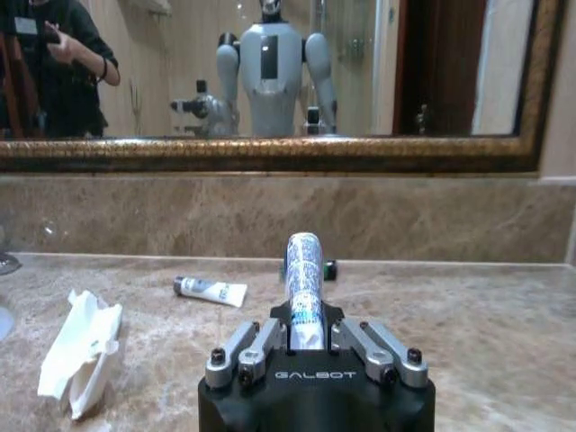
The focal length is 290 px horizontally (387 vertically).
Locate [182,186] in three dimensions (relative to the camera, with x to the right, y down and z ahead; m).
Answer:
(-0.208, -0.052, 0.563)

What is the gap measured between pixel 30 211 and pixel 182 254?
321mm

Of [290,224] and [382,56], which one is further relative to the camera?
[382,56]

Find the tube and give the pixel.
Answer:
[303, 274]

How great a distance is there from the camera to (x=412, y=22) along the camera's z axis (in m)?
1.491

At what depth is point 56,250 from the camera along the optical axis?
1.992 feet

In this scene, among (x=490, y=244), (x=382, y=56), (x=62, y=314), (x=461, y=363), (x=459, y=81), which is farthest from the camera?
(x=382, y=56)

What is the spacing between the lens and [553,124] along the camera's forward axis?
508 millimetres

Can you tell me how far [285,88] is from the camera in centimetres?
130.6

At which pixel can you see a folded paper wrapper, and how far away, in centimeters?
(80, 354), 32.2 centimeters

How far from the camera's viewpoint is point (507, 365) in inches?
13.29

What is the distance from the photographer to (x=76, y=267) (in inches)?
21.86

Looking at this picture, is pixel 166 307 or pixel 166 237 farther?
pixel 166 237

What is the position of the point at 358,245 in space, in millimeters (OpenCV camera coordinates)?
(131, 32, 562)

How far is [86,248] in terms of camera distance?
0.602 metres

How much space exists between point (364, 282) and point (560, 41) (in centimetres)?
43.0

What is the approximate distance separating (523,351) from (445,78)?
3.918 feet

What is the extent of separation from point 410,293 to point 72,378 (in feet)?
1.478

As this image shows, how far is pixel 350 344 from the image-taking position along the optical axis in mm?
164
